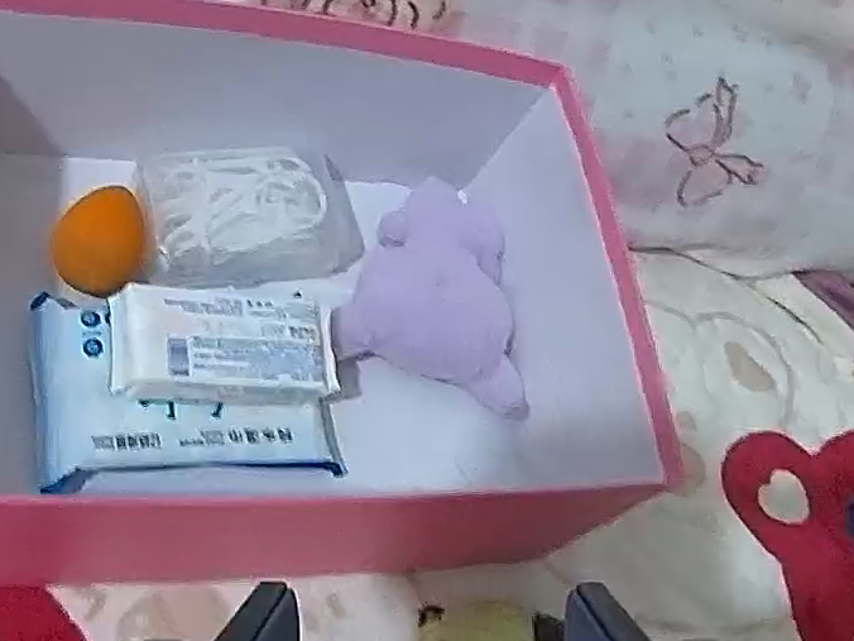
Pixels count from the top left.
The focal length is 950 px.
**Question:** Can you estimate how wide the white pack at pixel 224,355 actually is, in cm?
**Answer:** 4.5

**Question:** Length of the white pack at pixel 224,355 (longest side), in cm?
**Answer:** 9.0

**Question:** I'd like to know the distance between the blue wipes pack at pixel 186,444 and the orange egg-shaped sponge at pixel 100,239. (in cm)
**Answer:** 9.2

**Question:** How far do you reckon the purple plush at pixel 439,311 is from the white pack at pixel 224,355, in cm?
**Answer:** 10.7

